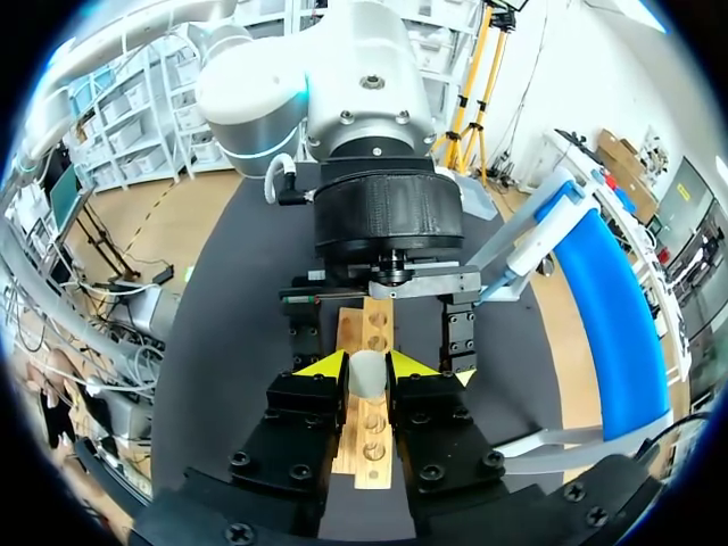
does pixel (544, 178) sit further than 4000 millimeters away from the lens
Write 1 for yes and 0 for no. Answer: 0
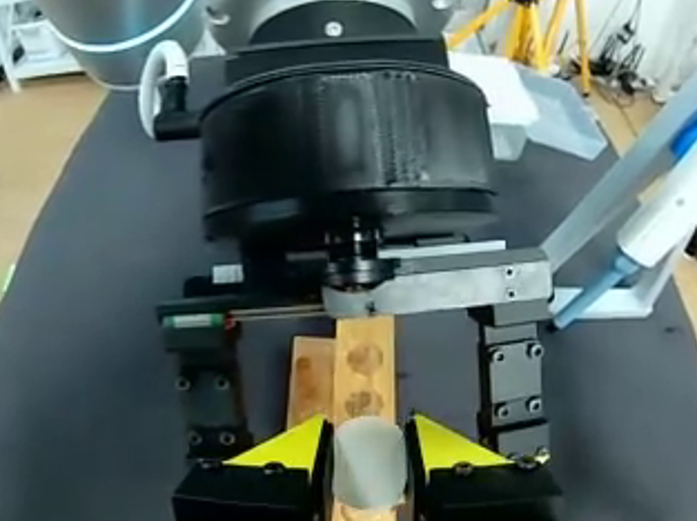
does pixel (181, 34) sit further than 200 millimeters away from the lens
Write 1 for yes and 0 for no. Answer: 1
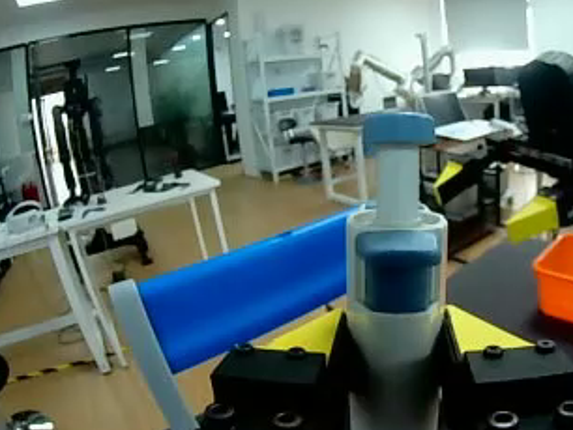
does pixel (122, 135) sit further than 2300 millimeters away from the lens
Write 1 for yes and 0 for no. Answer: 1
